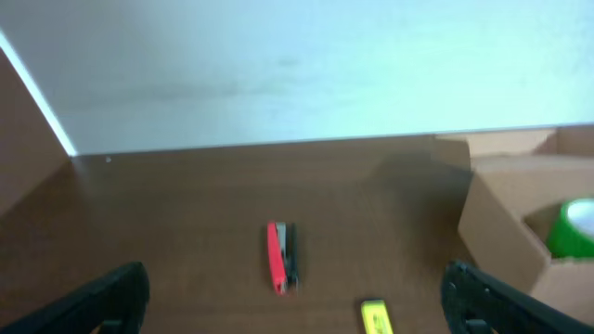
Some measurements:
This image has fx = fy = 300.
Question: Let me know if the box @ (x=531, y=165) or the yellow marker @ (x=376, y=320) is nearer to the fingertips.
Answer: yellow marker

Question: What is the current distance between the fingertips and the green tape roll @ (x=570, y=241)? Measure in cm. Number only.
Answer: 41

